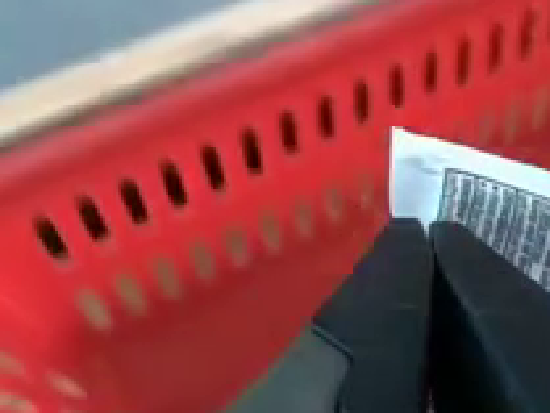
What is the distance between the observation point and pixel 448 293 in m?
0.086

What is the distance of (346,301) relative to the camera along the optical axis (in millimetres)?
82

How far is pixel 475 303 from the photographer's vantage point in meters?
0.080

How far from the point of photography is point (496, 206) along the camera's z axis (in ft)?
0.382

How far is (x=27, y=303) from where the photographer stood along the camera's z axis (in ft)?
0.417

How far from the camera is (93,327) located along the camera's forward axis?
0.457ft

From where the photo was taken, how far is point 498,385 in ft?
0.233

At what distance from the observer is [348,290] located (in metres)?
0.084
